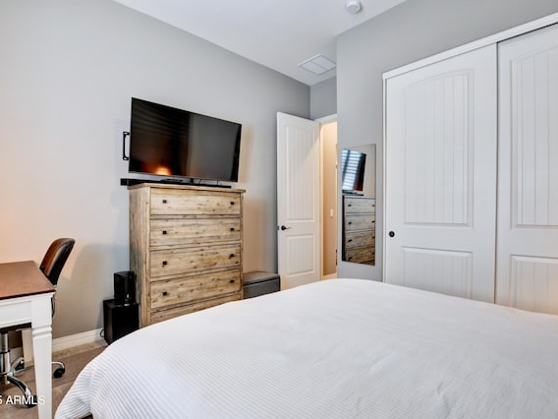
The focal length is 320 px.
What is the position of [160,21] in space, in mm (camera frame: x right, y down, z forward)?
(-1182, -1885, 3211)

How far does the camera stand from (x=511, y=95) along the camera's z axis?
2.15 m

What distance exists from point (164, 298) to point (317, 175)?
2.67 metres

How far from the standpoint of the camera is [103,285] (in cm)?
289

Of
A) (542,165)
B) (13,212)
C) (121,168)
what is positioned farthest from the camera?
(121,168)

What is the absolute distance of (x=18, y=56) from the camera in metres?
2.49

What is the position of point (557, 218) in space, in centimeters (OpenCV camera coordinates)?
(178, 6, 195)

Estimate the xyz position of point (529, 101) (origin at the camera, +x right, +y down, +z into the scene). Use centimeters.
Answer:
(169, -73, 208)

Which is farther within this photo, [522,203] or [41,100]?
[41,100]

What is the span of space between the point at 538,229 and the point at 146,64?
3555 mm

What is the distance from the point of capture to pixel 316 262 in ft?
14.5

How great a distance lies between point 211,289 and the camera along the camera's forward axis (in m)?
3.01

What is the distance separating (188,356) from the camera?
0.94m

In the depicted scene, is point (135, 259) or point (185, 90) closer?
point (135, 259)

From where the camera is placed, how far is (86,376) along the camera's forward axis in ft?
3.58

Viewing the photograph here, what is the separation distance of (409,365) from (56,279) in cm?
213

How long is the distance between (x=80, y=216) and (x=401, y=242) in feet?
9.14

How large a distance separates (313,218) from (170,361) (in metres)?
3.61

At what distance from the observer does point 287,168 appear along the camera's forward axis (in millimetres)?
4135

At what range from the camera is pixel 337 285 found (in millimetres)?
1814

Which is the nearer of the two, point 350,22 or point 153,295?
point 153,295

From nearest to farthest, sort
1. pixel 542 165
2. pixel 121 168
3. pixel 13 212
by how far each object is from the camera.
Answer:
pixel 542 165, pixel 13 212, pixel 121 168

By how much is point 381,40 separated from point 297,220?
2.28 meters
